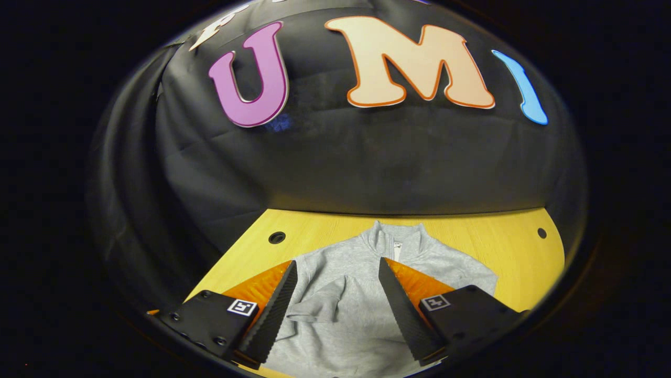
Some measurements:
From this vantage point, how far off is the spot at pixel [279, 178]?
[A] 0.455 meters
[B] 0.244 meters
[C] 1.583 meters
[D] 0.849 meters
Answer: A
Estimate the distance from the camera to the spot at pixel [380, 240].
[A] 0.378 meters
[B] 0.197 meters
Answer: A
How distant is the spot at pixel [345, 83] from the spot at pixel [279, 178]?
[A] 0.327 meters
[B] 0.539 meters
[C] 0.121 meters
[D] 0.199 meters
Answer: A
